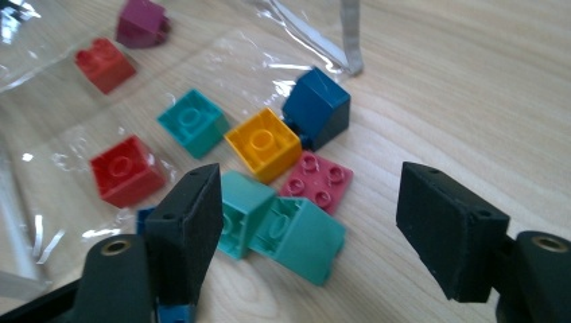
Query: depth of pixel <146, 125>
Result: Depth: 21.2 cm.
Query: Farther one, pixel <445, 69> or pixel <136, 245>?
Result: Pixel <445, 69> is farther.
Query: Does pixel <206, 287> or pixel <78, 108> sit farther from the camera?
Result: My answer is pixel <78, 108>.
